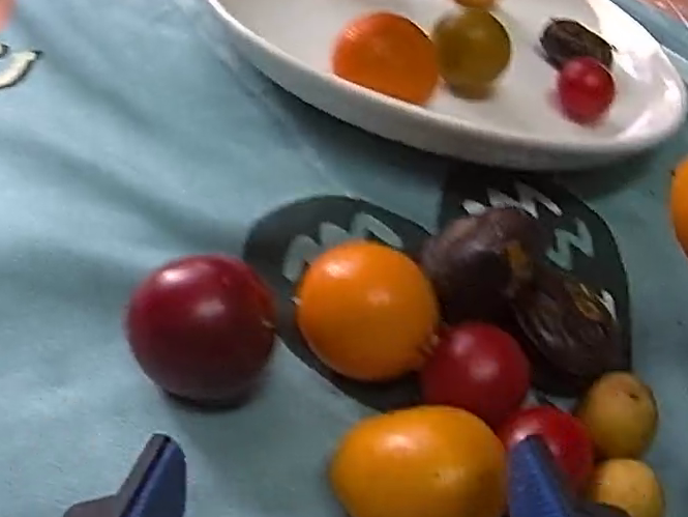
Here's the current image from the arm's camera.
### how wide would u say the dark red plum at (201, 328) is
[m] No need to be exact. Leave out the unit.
0.04

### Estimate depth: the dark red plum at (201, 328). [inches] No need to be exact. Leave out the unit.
6

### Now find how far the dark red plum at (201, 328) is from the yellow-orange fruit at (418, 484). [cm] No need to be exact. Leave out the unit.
6

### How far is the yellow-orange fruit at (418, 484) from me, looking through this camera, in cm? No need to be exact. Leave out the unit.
13

